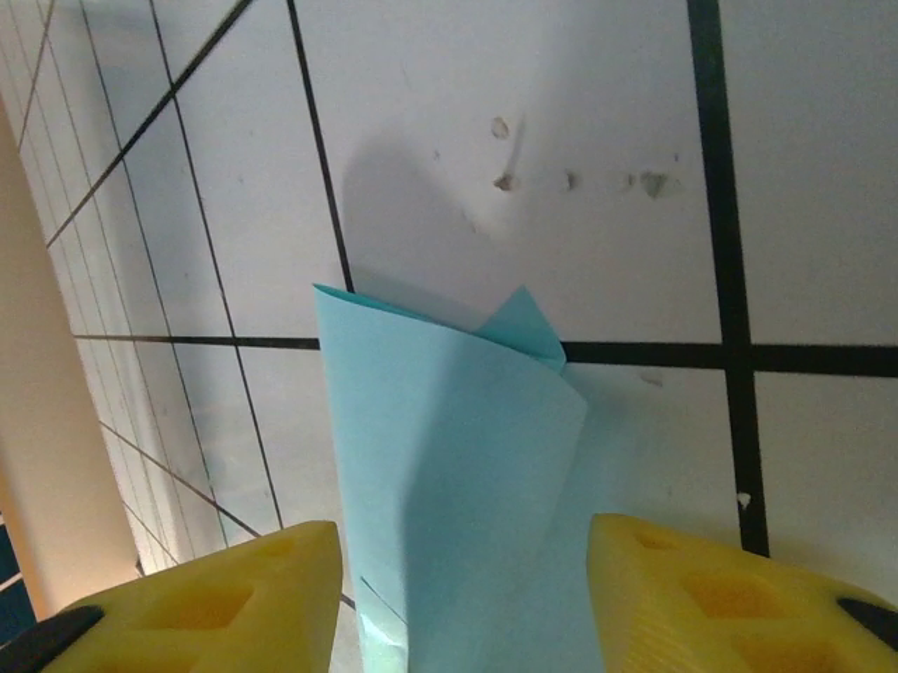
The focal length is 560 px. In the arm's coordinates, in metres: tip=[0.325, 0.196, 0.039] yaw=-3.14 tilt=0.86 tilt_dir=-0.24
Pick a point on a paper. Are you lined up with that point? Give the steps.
Paper: at (456, 424)
Where the gripper would land, going straight down: (560, 489)
Offset right in the image ≈ -0.027 m
Offset up in the image ≈ 0.006 m
Image right, in the arm's axes = (cos(yaw), sin(yaw)) = (cos(-3.14), sin(-3.14)) = (-1.000, -0.002)
Image up, in the arm's axes = (-sin(yaw), cos(yaw)) = (0.002, -1.000)
Move = offset right × image right + offset up × image up = -0.027 × (-1.000, -0.002) + 0.006 × (0.002, -1.000) = (0.027, -0.006) m
Target = tip + move = (0.325, 0.196) + (0.027, -0.006) = (0.352, 0.190) m
Length of the move = √(0.027² + (-0.006)²) = 0.028 m
Lined up (within 0.02 m)? 0.028 ≥ 0.02, so no
